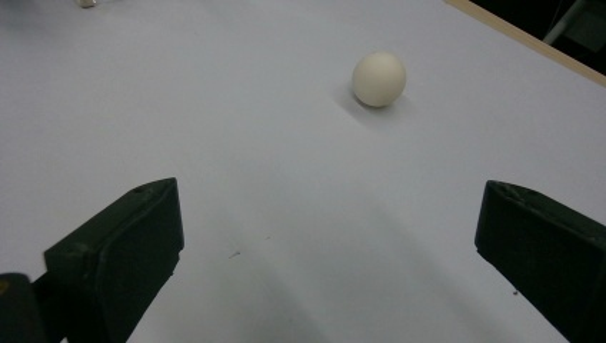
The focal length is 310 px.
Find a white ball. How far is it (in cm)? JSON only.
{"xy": [379, 72], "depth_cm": 21.8}
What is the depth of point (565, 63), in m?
0.36
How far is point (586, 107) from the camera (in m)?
0.28
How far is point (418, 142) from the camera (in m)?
0.23
